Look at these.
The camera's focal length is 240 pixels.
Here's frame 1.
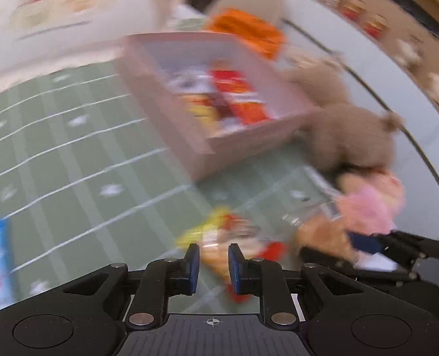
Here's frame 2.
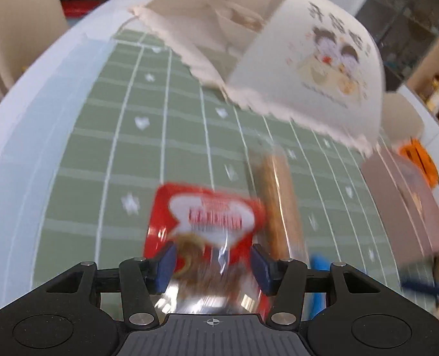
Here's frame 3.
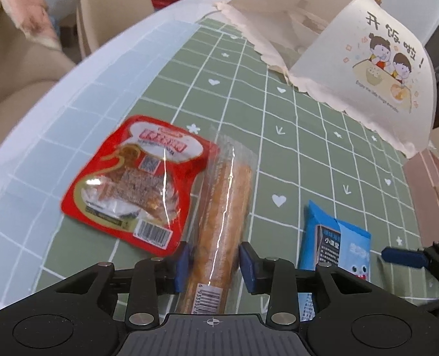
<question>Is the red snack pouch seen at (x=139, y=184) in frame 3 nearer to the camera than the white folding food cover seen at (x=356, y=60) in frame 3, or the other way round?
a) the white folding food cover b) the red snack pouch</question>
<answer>b</answer>
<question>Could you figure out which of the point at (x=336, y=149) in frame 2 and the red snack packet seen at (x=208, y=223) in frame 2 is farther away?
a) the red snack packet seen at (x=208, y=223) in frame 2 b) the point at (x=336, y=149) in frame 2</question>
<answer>b</answer>
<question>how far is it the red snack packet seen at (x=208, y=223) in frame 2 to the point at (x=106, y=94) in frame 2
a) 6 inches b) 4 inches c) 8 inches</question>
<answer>c</answer>
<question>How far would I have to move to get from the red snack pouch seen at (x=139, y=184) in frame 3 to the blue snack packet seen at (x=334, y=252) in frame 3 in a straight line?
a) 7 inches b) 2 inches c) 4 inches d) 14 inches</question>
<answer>a</answer>
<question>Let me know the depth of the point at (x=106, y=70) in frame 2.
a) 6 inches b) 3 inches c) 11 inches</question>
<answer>c</answer>
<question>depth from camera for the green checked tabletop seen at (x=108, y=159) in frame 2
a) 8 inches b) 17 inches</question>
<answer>a</answer>
